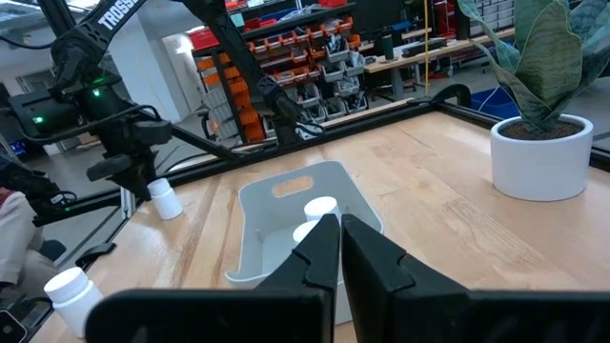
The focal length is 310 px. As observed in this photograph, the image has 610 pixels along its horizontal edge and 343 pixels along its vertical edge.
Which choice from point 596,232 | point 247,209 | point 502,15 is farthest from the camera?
point 502,15

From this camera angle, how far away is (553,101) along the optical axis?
1.059 feet

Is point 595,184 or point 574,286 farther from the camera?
point 595,184

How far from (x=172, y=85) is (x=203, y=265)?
472.4 centimetres

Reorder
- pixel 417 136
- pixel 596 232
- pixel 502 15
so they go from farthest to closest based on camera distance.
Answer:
pixel 502 15
pixel 417 136
pixel 596 232

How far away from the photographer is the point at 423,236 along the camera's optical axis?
13.95 inches

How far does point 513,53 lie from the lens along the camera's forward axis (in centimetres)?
33.1

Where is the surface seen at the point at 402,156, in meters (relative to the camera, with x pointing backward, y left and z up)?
(-0.563, -0.176, 0.029)

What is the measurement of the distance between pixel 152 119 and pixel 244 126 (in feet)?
7.048

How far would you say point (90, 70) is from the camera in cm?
46.9

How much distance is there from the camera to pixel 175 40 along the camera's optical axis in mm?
4407

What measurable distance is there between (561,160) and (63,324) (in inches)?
24.00

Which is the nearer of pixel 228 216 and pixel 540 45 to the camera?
pixel 540 45

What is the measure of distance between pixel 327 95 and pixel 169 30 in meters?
3.176

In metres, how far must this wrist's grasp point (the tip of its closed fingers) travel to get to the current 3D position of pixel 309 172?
0.298

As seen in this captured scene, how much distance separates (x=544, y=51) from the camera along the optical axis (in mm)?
295

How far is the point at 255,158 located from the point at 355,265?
683 mm

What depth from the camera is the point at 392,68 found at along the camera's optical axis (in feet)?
7.854

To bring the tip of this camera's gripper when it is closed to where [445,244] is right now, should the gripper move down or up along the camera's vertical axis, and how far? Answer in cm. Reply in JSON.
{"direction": "down", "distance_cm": 6.0}

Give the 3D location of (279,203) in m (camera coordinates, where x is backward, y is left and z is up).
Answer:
(-0.423, 0.037, -0.042)

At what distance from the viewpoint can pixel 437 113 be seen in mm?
725

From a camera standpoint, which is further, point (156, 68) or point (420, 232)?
point (156, 68)

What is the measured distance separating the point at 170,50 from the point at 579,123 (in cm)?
498.7

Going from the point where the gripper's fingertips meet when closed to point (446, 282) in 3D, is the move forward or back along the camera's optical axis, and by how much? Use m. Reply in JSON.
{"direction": "back", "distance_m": 0.049}

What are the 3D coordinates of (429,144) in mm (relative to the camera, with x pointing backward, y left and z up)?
(-579, -232, 53)

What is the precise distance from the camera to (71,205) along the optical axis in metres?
0.741

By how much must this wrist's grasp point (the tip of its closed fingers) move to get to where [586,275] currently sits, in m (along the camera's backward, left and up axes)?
(-0.147, -0.225, -0.069)
